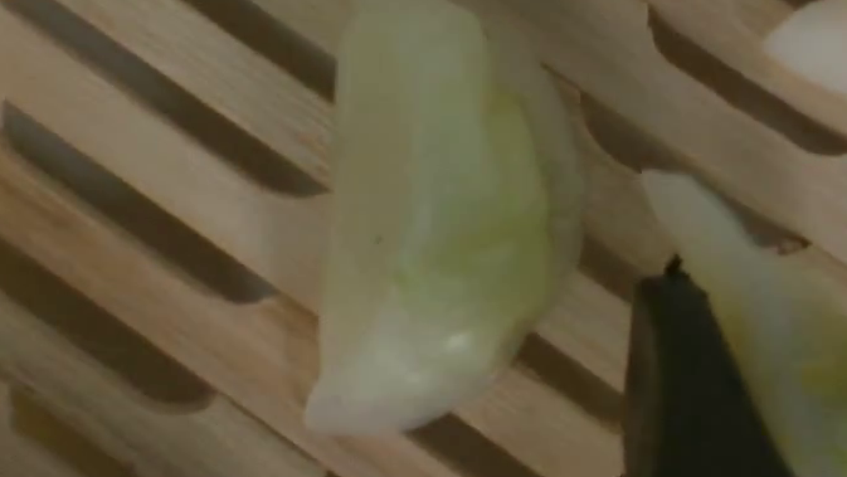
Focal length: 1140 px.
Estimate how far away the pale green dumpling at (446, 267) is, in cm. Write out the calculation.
True size ≈ 4.6 cm
Edge pixels: (436, 417), (465, 10)
Apparent size = √((465 - 436)² + (417 - 10)²) = 408 px
Distance from the camera = focal length · true size / apparent size = 1140 · 4.6 / 408 = 12.9 cm
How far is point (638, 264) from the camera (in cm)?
14.0
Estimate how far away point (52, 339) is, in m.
0.14
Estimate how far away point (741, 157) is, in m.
0.14
